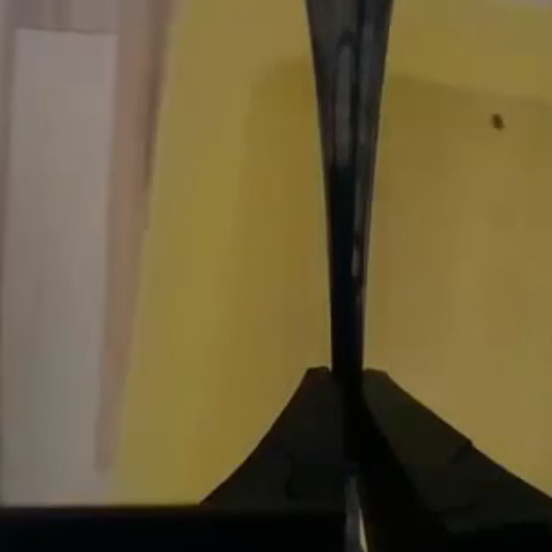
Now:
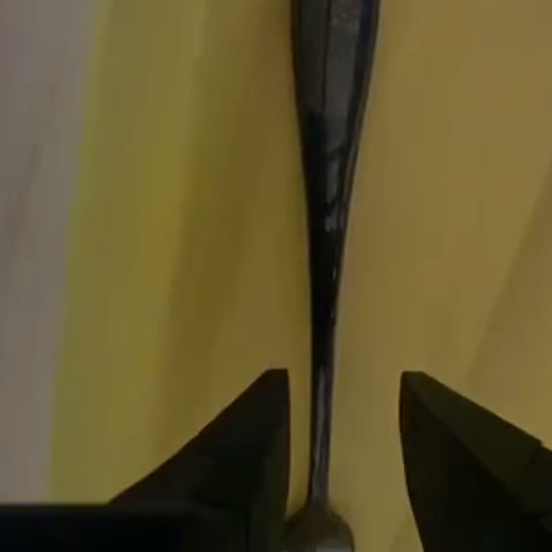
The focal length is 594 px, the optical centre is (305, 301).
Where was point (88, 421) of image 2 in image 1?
[99, 428]
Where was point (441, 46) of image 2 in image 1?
[251, 159]
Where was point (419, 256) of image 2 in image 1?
[273, 288]
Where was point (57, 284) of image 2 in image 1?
[67, 346]
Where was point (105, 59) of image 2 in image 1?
[67, 215]
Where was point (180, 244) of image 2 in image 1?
[128, 310]
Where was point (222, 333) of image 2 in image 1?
[164, 360]
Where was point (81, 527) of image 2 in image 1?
on the gripper
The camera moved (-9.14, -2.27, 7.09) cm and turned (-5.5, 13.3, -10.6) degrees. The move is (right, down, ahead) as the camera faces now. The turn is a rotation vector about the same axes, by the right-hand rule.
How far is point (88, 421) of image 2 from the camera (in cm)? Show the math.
In image 1: (99, 428)
Lens distortion: small
With the camera's turn undone = (99, 428) rotated by (5.5, -13.3, 10.6) degrees = (-85, 323)
Disparity in x = -85 - 88 = -173 px
Pixels from centre = -85 - 305 = -390 px
Depth = (focal length * move right - pixels from centre * move ahead) / disparity = (594 * (-9.14) - (-390) * 7.09) / (-173) = (-5429.16 - (-2765.1)) / (-173) = -2664.06 / (-173) = 15.4 cm
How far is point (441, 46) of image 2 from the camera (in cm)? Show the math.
In image 1: (251, 159)
Lens distortion: small
With the camera's turn undone = (251, 159) rotated by (5.5, -13.3, 10.6) degrees = (139, 68)
Disparity in x = 139 - 441 = -302 px
Pixels from centre = 139 - 305 = -166 px
Depth = (focal length * move right - pixels from centre * move ahead) / disparity = (594 * (-9.14) - (-166) * 7.09) / (-302) = (-5429.16 - (-1176.94)) / (-302) = -4252.22 / (-302) = 14.1 cm
